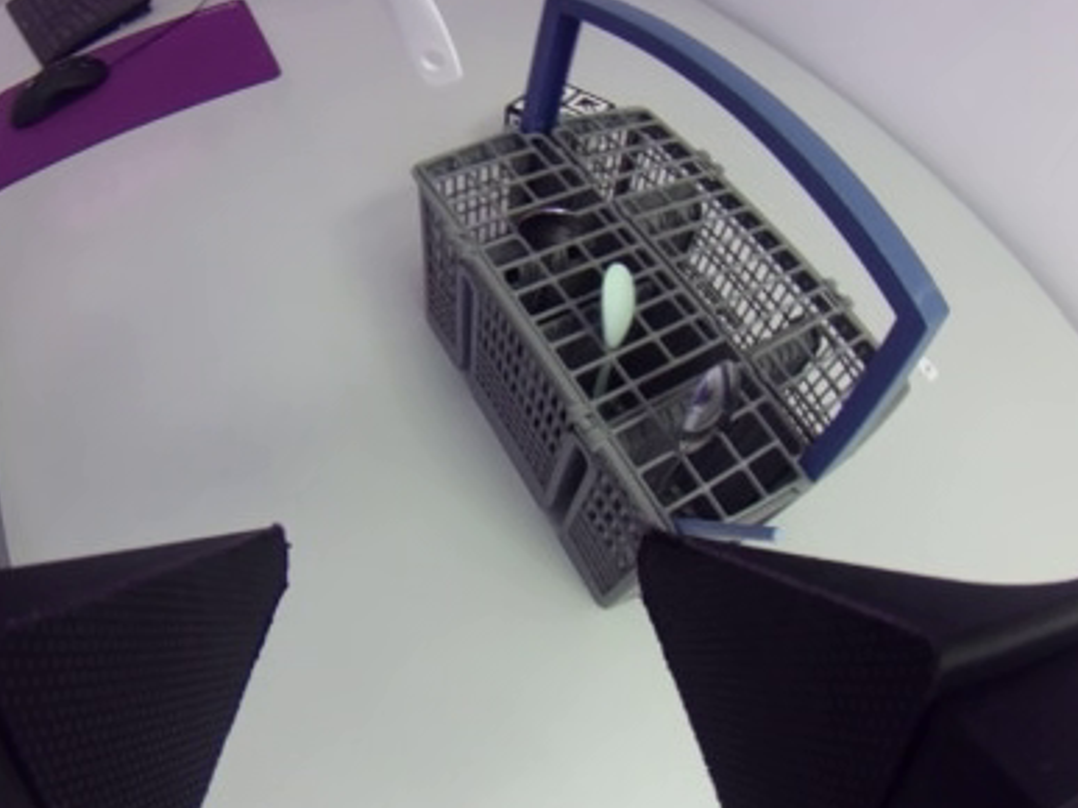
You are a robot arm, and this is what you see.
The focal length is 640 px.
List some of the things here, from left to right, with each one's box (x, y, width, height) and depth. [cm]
black computer mouse: [11, 56, 98, 72], 53.0 cm
gray cutlery basket: [415, 59, 488, 546], 25.2 cm

